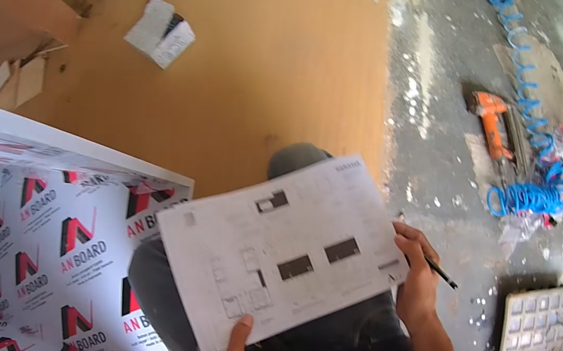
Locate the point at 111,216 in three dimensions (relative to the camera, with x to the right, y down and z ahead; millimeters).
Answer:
(-401, 78, 681)

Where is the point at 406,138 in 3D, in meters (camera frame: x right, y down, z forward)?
(0.317, -0.106, 0.788)

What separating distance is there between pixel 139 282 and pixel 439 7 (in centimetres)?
109.8

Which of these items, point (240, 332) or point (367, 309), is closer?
point (240, 332)

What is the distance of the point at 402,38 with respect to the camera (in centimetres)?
82.9

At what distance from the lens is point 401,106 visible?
0.803 metres

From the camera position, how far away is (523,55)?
0.802 metres

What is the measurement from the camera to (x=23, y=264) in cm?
67.0

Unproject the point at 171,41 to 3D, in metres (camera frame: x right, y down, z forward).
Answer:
(-0.267, -0.343, 0.718)

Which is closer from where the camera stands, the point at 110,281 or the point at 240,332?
the point at 240,332

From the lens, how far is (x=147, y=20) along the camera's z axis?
707 mm

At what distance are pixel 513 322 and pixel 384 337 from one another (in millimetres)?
553

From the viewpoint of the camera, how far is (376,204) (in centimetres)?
45.0

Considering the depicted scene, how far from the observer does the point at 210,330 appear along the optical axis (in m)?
0.368

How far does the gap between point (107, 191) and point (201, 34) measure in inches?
18.22

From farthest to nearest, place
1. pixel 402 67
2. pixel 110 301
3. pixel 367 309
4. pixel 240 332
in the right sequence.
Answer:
pixel 402 67, pixel 110 301, pixel 367 309, pixel 240 332

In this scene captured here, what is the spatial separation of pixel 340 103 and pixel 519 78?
0.623 meters

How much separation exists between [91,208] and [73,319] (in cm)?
29.3

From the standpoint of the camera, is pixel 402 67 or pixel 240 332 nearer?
pixel 240 332

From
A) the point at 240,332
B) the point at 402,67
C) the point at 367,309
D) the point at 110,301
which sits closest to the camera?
the point at 240,332

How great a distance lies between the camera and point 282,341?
0.421 metres

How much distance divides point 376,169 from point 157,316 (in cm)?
55.8

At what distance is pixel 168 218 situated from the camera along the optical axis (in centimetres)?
42.9
